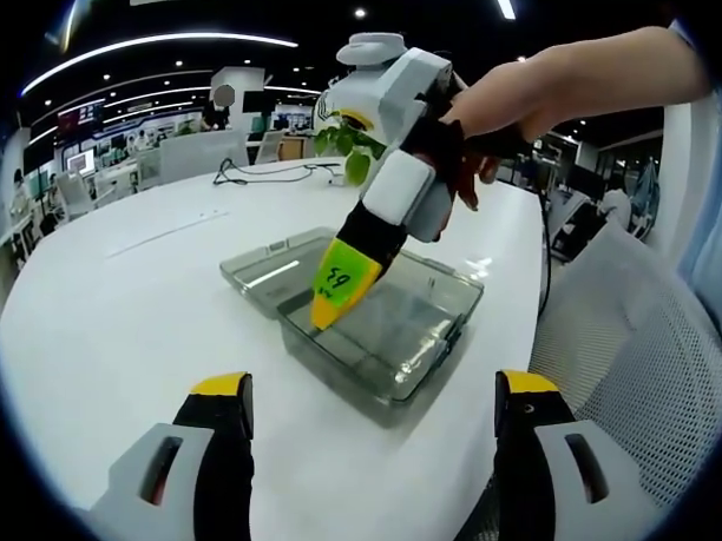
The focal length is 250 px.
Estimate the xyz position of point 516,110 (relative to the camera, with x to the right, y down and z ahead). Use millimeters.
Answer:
(88, -92, 100)

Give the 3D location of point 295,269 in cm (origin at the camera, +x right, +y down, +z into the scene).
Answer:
(-7.1, -0.1, 26.4)

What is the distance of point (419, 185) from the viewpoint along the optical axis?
120mm

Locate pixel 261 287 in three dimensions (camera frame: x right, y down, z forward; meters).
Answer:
(-0.097, 0.016, 0.229)

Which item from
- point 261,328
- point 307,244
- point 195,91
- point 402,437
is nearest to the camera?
point 402,437

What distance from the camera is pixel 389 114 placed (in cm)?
12.4

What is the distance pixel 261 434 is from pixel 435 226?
0.177 meters

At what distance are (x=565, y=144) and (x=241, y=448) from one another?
20.016ft

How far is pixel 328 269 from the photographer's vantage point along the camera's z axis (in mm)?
150

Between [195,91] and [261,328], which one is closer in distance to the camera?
[261,328]

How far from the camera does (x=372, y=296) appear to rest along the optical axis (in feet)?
0.902

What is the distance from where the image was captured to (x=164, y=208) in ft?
1.612

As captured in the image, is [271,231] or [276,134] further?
[276,134]

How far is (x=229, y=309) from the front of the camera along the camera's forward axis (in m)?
0.232

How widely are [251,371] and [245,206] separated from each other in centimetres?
43.4

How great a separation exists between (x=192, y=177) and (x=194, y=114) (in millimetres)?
5177

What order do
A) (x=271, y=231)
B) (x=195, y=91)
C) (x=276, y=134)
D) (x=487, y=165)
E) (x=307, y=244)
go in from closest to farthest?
(x=487, y=165) → (x=307, y=244) → (x=271, y=231) → (x=276, y=134) → (x=195, y=91)

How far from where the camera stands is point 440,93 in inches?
4.80

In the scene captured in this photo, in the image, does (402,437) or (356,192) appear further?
(356,192)

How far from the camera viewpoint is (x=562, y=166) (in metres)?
3.418

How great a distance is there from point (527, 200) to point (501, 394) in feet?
4.364

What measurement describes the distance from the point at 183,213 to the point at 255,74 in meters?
5.584

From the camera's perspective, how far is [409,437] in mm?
140
